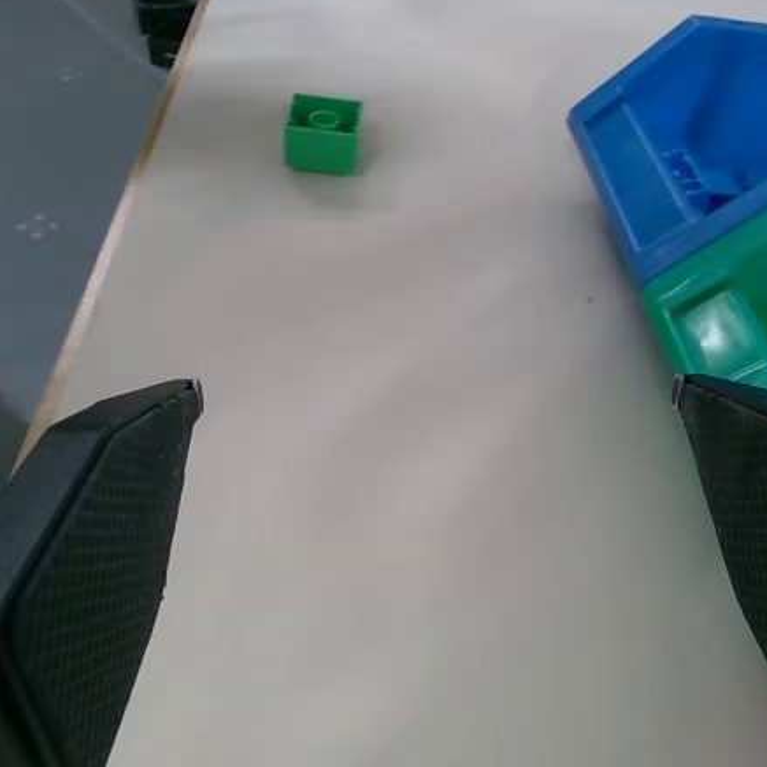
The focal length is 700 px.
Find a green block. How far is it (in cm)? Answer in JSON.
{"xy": [323, 125], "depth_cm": 31.5}
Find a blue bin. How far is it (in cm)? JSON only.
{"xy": [732, 113], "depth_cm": 31.8}
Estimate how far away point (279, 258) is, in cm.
27.2
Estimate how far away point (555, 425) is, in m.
0.229
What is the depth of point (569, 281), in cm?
28.3
